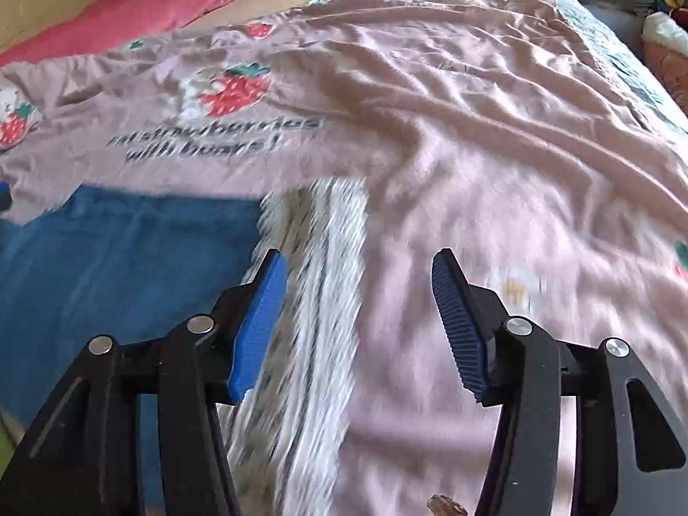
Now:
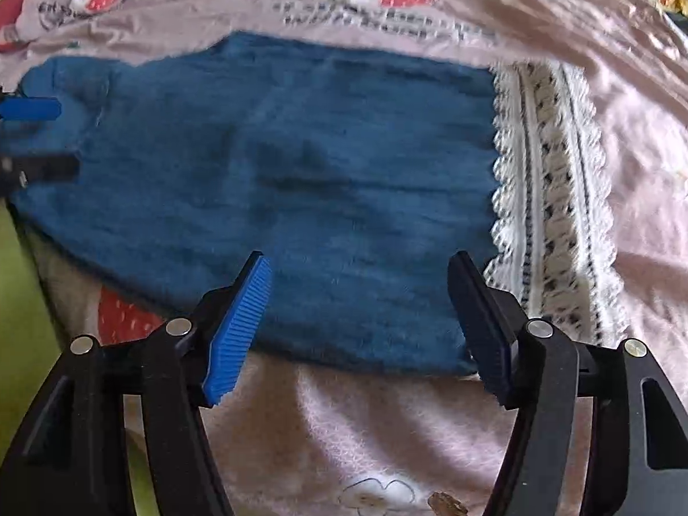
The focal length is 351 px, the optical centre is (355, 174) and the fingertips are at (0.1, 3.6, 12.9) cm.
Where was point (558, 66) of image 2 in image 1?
[327, 187]
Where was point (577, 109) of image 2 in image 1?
[335, 245]
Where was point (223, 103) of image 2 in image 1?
[59, 281]
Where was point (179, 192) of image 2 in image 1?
[38, 365]
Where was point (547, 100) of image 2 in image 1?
[302, 240]
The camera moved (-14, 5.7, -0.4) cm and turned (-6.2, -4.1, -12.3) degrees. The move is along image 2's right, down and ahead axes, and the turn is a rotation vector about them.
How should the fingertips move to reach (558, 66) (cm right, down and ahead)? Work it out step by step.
Match in image 1: (327, 187)
Lens distortion: too large to triangulate
Depth ≈ 19.9 cm
Right of the camera ≈ 13.6 cm
Down from the camera ≈ -7.2 cm
Offset = (right, down, depth) - fingertips = (13.6, -7.2, 19.9) - (0.1, 3.6, 12.9) = (13.5, -10.8, 7.0) cm
Between the fingers? no
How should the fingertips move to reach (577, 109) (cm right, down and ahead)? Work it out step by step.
Match in image 1: (335, 245)
Lens distortion: too large to triangulate
Depth ≈ 17.9 cm
Right of the camera ≈ 13.5 cm
Down from the camera ≈ -3.9 cm
Offset = (right, down, depth) - fingertips = (13.5, -3.9, 17.9) - (0.1, 3.6, 12.9) = (13.4, -7.5, 5.0) cm
Between the fingers? no
